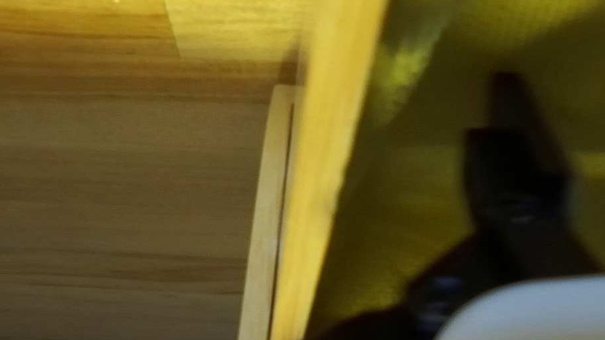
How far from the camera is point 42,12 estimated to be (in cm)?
18.2

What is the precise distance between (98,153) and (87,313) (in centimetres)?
17.5

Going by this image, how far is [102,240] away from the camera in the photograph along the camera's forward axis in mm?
303

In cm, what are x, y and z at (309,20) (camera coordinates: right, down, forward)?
(0.2, -3.8, 17.7)

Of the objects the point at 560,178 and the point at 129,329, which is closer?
the point at 560,178

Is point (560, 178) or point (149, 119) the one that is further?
point (149, 119)

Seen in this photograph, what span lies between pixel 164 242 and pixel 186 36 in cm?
13.8

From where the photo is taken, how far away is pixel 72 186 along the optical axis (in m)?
0.26

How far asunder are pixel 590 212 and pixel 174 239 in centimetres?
17.2

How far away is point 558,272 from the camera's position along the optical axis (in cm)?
9.3

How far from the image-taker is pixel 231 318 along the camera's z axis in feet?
1.25

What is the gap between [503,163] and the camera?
0.13 metres

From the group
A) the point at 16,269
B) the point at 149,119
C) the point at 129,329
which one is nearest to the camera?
the point at 149,119

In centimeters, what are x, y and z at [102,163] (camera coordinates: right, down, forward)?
(-6.9, -0.2, 24.7)

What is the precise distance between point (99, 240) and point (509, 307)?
0.26m

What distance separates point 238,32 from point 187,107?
40 millimetres

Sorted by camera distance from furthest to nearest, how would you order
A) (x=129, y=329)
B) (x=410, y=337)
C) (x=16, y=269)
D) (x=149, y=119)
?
(x=129, y=329), (x=16, y=269), (x=149, y=119), (x=410, y=337)

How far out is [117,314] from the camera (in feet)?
1.28

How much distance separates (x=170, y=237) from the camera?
0.30 m

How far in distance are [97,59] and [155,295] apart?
0.612 feet

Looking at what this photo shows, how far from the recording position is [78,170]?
0.25 metres

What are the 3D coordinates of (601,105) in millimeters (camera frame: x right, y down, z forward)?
(74, -16, 170)
